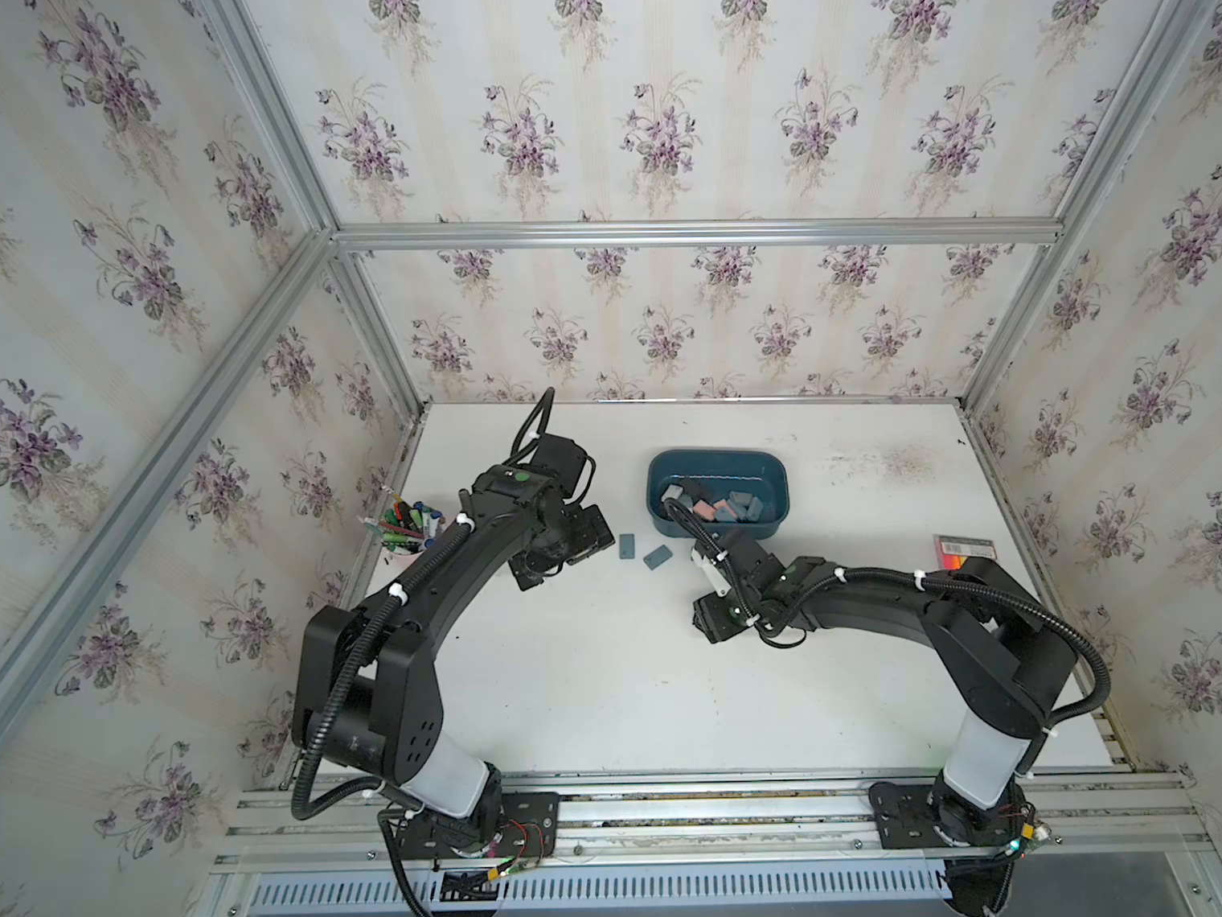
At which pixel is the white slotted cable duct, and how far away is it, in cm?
(283, 894), 69.4 cm
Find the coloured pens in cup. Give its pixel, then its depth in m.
(400, 524), 0.898 m
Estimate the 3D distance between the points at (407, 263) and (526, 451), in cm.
53.9
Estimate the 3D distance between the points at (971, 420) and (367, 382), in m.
1.225
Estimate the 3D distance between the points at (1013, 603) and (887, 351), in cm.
81.8
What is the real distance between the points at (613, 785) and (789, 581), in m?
0.391
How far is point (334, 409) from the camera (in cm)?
99.4
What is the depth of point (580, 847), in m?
0.729
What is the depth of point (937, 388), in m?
1.249
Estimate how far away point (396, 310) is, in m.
1.081
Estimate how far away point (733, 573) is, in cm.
72.2
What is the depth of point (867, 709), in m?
0.844
